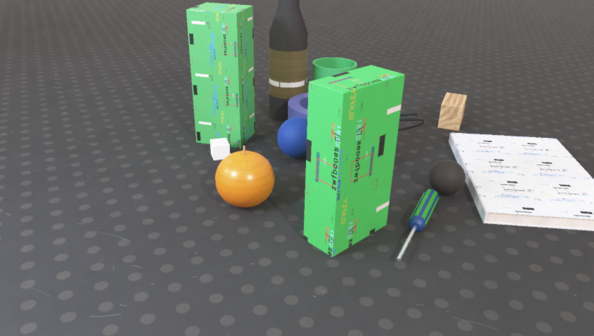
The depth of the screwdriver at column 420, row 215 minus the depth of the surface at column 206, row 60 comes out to -13.5 cm.
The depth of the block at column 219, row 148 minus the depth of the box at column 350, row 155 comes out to 21.9 cm.
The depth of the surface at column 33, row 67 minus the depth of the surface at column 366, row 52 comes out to -17.6 cm.
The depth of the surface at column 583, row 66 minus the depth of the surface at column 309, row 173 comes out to 68.3 cm.
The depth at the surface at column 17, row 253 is 48.7 cm.
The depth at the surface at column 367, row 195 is 49.6 cm.
